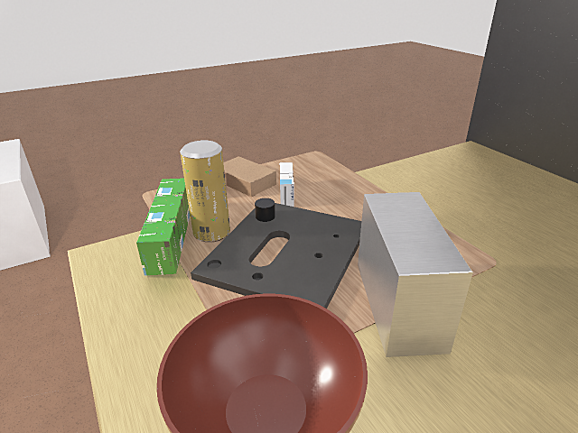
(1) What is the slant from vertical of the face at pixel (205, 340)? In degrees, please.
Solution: 28°
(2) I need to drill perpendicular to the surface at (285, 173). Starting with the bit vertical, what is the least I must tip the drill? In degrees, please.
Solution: 0°
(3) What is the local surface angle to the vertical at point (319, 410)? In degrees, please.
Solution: 56°
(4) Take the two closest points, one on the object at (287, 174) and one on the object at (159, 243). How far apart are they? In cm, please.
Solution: 14.1 cm
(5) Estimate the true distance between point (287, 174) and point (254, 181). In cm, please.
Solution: 5.9 cm
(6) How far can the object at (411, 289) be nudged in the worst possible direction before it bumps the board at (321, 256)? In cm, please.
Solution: 1.0 cm
